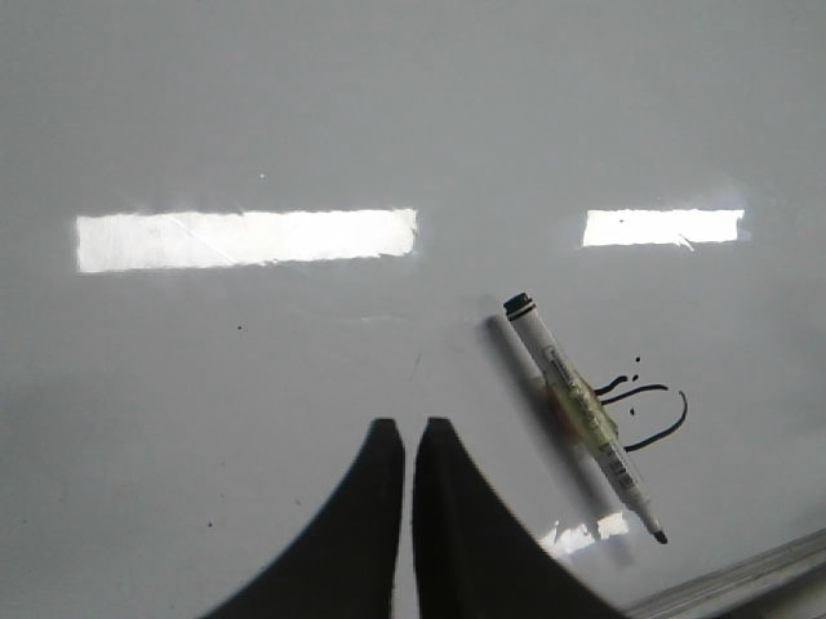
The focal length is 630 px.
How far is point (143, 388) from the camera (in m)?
0.23
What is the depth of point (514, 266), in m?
0.34
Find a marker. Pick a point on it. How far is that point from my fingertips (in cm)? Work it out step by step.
Where the fingertips would meet: at (411, 464), depth ≈ 11.6 cm
Marker: at (577, 400), depth ≈ 30.2 cm
Ahead = object depth - fingertip depth = 30.2 - 11.6 = 18.6 cm
Right of the fingertips ≈ 7.8 cm
Down from the fingertips ≈ 2.2 cm
Straight-line distance = √(ahead² + right² + down²) = √(18.6² + 7.8² + 2.2²) = 20.3 cm
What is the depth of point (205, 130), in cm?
27.2
